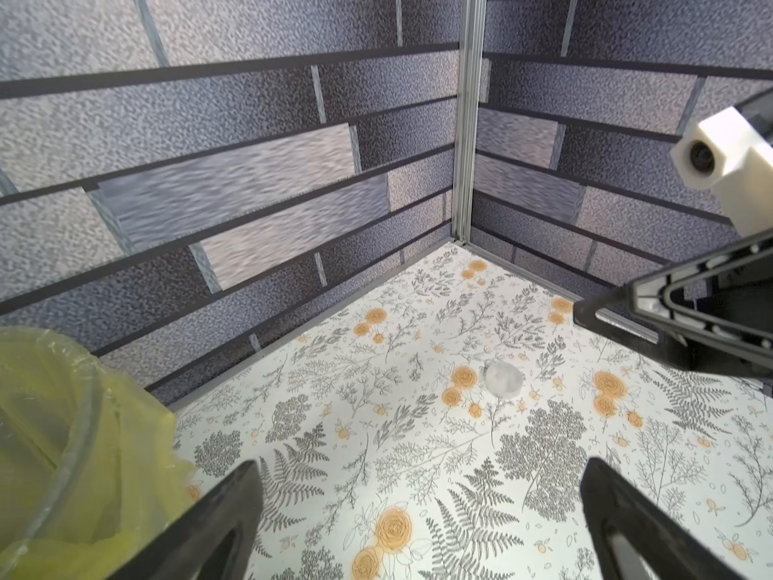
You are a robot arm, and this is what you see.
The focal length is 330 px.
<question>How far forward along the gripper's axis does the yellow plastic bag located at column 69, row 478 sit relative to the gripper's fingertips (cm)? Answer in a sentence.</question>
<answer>Depth-wise, along the approach, the yellow plastic bag located at column 69, row 478 lies in front of the fingers by 3.3 centimetres.</answer>
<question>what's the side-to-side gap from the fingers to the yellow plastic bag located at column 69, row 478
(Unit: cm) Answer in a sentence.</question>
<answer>Measured sideways from the fingers, the position of the yellow plastic bag located at column 69, row 478 is 15.9 centimetres to the left.</answer>
